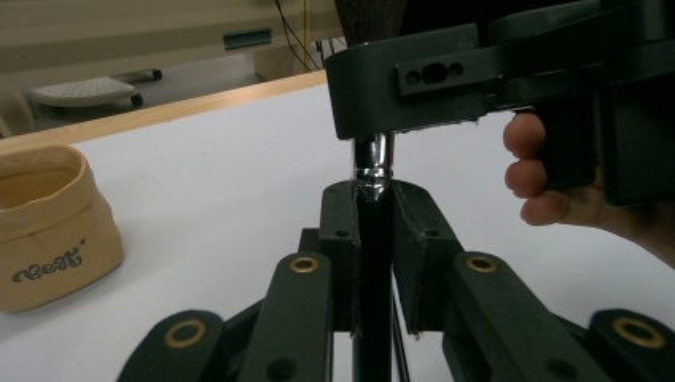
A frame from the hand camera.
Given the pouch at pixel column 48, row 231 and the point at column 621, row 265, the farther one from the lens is the point at column 621, row 265.
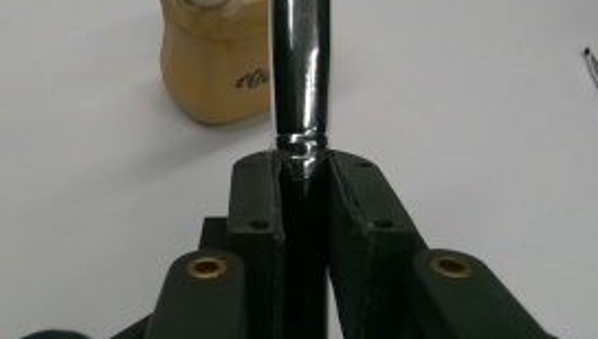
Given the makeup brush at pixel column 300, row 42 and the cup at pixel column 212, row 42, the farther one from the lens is the cup.
